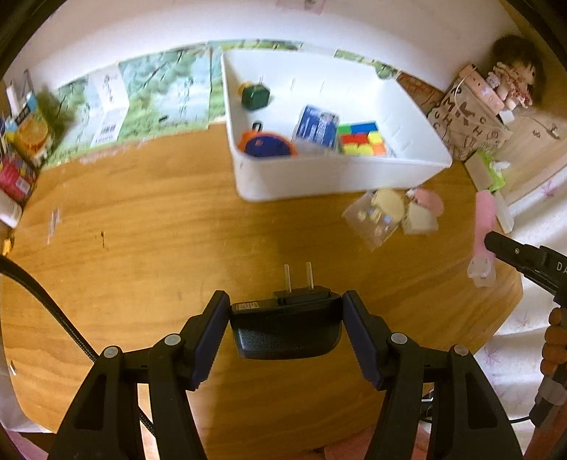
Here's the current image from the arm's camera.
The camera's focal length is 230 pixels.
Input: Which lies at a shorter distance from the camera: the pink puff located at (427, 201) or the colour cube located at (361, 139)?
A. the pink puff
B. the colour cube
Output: B. the colour cube
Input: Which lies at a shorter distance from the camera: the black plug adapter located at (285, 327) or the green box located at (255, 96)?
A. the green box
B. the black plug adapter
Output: B. the black plug adapter
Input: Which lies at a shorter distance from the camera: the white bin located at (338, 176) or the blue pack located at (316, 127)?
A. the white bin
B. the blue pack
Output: A. the white bin
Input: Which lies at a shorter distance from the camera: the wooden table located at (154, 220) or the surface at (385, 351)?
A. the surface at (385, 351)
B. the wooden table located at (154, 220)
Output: A. the surface at (385, 351)
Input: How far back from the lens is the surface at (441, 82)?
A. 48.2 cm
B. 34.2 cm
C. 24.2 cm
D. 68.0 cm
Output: B. 34.2 cm
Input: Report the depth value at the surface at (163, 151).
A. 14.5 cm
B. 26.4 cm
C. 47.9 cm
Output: B. 26.4 cm
